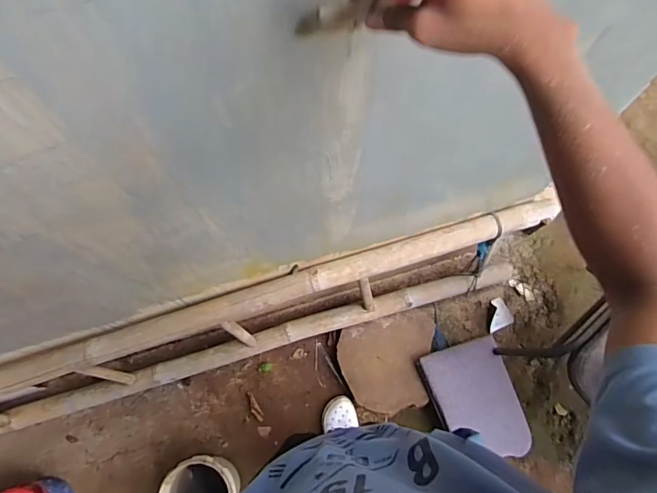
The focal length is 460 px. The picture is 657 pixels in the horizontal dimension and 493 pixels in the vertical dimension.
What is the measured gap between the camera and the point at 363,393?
4.923 feet

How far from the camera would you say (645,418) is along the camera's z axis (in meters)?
0.286

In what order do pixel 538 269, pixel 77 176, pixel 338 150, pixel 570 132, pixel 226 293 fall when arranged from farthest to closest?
pixel 538 269
pixel 226 293
pixel 338 150
pixel 77 176
pixel 570 132

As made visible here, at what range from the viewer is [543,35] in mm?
305

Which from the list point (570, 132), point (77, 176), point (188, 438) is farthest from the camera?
point (188, 438)

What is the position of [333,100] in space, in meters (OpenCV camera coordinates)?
(0.007, -0.183, 0.572)

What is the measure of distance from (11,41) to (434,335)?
145.0cm

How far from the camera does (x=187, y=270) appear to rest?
0.998 meters

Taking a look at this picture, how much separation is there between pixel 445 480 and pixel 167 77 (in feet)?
1.484

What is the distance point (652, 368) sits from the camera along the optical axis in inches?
12.20

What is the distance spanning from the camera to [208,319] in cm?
118.0

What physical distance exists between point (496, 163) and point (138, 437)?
4.523 ft

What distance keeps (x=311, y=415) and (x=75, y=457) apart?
0.764 m

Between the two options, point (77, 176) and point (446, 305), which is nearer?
point (77, 176)

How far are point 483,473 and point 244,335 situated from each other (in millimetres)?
1095

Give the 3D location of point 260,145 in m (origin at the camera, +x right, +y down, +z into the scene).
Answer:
(-0.093, -0.138, 0.628)

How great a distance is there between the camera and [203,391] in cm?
155.9

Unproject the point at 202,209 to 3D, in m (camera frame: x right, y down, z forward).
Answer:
(-0.206, -0.061, 0.753)

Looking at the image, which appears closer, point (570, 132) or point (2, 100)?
point (570, 132)

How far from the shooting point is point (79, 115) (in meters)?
0.463

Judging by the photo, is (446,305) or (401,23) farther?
(446,305)

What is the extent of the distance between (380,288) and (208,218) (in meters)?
0.980

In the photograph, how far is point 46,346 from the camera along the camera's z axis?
1.144m
